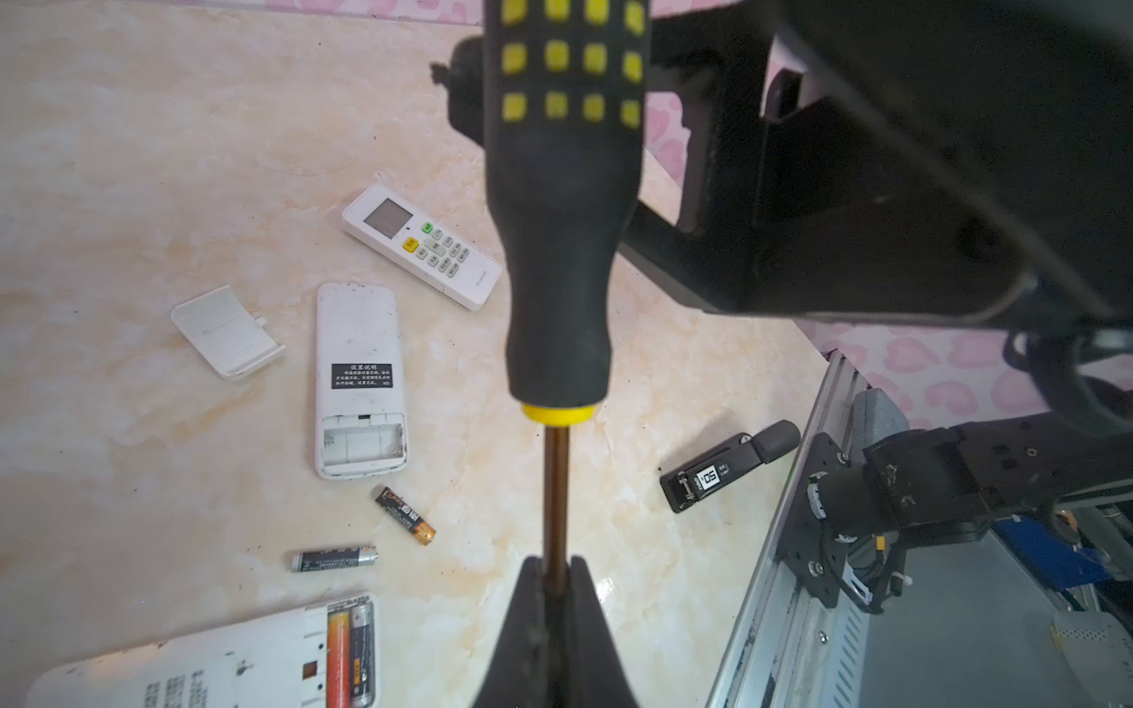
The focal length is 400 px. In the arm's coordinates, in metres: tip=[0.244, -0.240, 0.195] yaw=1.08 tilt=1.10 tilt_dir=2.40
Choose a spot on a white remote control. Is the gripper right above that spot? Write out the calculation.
White remote control: at (383, 219)
Spot straight below the gripper: (406, 613)
Error right in the image: about -0.073 m
Error up in the image: about 0.264 m
Image right, in the arm's axes = (cos(yaw), sin(yaw)) = (cos(1.08), sin(1.08)) = (0.471, 0.882)
Image up, in the arm's axes = (-sin(yaw), cos(yaw)) = (-0.882, 0.471)
Move = error right * image right + error up * image up = -0.073 * (0.471, 0.882) + 0.264 * (-0.882, 0.471) = (-0.267, 0.060) m
New position = tip + move = (0.244, -0.240) + (-0.267, 0.060) = (-0.023, -0.180) m
Length of the move = sqrt((-0.267)^2 + 0.060^2) = 0.274 m
Lined up (within 0.02 m)? 0.274 >= 0.02, so no
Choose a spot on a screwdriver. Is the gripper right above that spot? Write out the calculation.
Screwdriver: at (564, 50)
Spot straight below the gripper: (406, 613)
Error right in the image: about -0.034 m (measured in the arm's xy plane; from this camera angle, the point appears right of the landing spot)
Error up in the image: about 0.055 m
Image right, in the arm's axes = (cos(yaw), sin(yaw)) = (cos(1.08), sin(1.08)) = (0.471, 0.882)
Image up, in the arm's axes = (-sin(yaw), cos(yaw)) = (-0.882, 0.471)
Move = error right * image right + error up * image up = -0.034 * (0.471, 0.882) + 0.055 * (-0.882, 0.471) = (-0.065, -0.004) m
New position = tip + move = (0.244, -0.240) + (-0.065, -0.004) = (0.179, -0.244) m
Length of the move = sqrt((-0.065)^2 + (-0.004)^2) = 0.065 m
Lined up (within 0.02 m)? 0.065 >= 0.02, so no
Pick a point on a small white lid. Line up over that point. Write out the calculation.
Small white lid: at (230, 337)
Spot straight below the gripper: (406, 613)
Error right in the image: about -0.138 m
Error up in the image: about 0.141 m
Image right, in the arm's axes = (cos(yaw), sin(yaw)) = (cos(1.08), sin(1.08)) = (0.471, 0.882)
Image up, in the arm's axes = (-sin(yaw), cos(yaw)) = (-0.882, 0.471)
Move = error right * image right + error up * image up = -0.138 * (0.471, 0.882) + 0.141 * (-0.882, 0.471) = (-0.189, -0.055) m
New position = tip + move = (0.244, -0.240) + (-0.189, -0.055) = (0.055, -0.295) m
Length of the move = sqrt((-0.189)^2 + (-0.055)^2) = 0.197 m
Lined up to begin with (within 0.02 m)? 0.197 >= 0.02, so no
